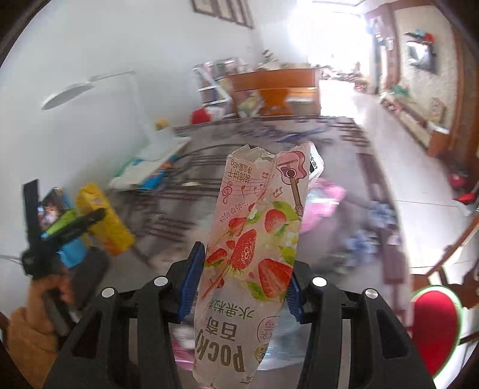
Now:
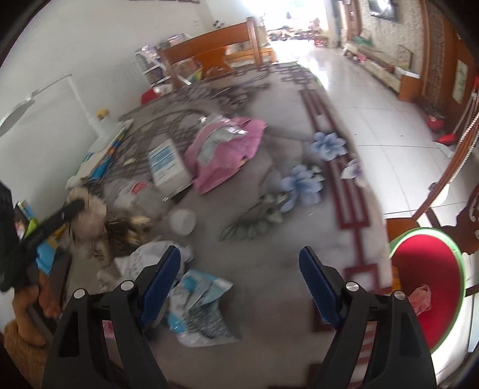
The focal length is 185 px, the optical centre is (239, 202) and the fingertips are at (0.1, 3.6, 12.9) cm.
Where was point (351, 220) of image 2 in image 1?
[393, 277]
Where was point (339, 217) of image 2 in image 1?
[384, 274]
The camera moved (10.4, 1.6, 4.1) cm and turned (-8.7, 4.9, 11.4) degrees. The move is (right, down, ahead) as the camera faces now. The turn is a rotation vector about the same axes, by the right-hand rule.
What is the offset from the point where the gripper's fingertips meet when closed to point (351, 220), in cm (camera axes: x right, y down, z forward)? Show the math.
Match in image 1: (393, 277)
Lens distortion: too large to triangulate
Estimated depth ≈ 18.1 cm
Right of the camera ≈ 12.7 cm
Down from the camera ≈ 2.1 cm
Offset = (right, down, depth) − fingertips = (12.7, 2.1, 18.1) − (0.1, 3.6, 12.9) = (12.6, -1.5, 5.2) cm
Between the fingers? no
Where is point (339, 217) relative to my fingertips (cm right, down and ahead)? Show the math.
Match in image 1: (384, 274)
Lens distortion: too large to triangulate
Estimated depth ≈ 18.8 cm
Right of the camera ≈ 11.3 cm
Down from the camera ≈ 1.8 cm
Offset = (right, down, depth) − fingertips = (11.3, 1.8, 18.8) − (0.1, 3.6, 12.9) = (11.2, -1.8, 5.9) cm
Between the fingers? no
